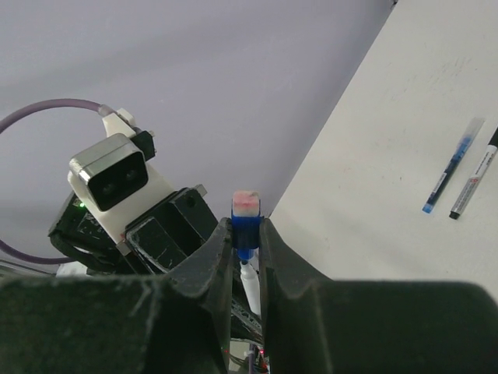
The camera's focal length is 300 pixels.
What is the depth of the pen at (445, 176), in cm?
40.2
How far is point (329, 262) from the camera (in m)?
0.517
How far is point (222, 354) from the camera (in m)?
0.078
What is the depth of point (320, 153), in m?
0.688
